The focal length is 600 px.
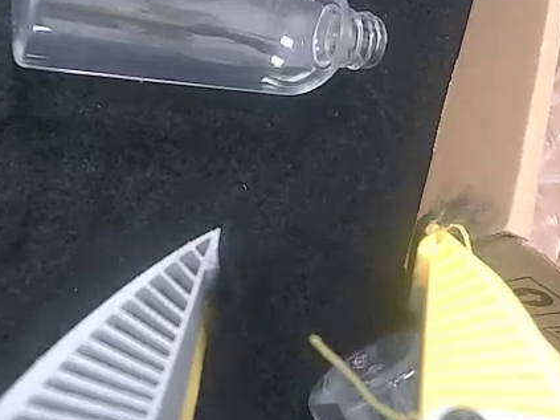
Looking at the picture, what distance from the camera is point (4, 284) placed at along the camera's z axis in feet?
0.50

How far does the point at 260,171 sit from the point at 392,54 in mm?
82

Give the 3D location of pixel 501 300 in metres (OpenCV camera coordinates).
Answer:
(0.040, 0.016, 0.110)

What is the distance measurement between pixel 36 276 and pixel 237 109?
79mm

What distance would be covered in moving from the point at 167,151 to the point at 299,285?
0.06 meters

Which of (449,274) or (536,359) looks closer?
(536,359)

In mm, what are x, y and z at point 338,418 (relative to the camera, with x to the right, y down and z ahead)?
(15, 54, 160)

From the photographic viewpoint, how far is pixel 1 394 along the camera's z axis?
0.15 m

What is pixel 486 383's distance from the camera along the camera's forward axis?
0.297ft

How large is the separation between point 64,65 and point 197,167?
1.93 inches

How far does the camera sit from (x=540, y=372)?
92 mm

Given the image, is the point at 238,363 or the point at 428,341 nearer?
the point at 428,341

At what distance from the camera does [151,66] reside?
16.3cm

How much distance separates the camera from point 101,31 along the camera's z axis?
14.9 cm

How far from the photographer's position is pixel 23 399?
3.46 inches

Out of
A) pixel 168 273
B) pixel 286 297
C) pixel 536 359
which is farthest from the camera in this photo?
pixel 286 297

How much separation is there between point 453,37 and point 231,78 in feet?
0.40

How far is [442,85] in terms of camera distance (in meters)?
0.24

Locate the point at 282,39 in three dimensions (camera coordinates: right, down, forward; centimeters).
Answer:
(0.1, -5.1, 17.8)

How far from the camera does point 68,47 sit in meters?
0.15

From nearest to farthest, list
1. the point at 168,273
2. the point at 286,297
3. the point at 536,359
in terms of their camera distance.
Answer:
the point at 536,359 < the point at 168,273 < the point at 286,297

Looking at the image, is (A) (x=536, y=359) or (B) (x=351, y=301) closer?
(A) (x=536, y=359)
